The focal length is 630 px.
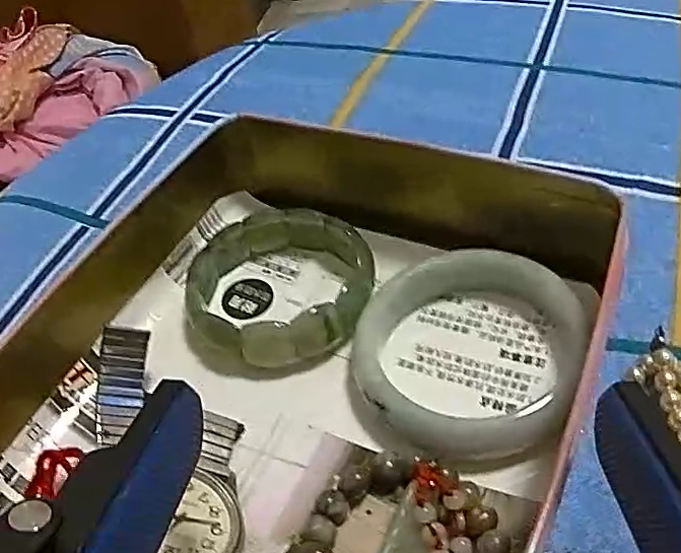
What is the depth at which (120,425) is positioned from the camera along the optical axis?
0.183m

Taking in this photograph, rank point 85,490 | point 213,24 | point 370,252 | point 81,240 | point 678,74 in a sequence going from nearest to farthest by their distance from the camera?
point 85,490
point 370,252
point 81,240
point 678,74
point 213,24

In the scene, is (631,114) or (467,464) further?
(631,114)

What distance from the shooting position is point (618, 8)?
12.71 inches

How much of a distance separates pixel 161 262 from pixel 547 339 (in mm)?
137

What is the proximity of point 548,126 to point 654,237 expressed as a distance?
0.246 ft

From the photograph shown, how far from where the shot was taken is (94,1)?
1.069 meters

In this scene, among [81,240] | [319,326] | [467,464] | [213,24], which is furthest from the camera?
[213,24]

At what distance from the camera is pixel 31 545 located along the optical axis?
69mm

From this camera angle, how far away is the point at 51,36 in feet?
3.424

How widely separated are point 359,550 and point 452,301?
0.090 m

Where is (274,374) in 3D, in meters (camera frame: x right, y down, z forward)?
(-0.021, 0.032, 0.199)

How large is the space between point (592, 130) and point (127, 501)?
0.242m

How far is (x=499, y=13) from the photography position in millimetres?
332

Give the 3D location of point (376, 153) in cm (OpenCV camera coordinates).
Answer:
(1.2, -4.1, 20.8)

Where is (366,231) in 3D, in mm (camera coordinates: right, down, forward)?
(10, -16, 232)

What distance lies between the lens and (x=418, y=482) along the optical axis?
0.151m

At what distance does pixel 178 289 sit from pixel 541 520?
152 millimetres

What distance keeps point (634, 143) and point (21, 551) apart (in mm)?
262

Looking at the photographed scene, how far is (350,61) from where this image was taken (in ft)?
1.037

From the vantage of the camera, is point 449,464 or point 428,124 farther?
point 428,124

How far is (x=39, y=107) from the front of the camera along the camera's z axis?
1.004 metres

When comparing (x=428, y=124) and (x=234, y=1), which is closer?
(x=428, y=124)
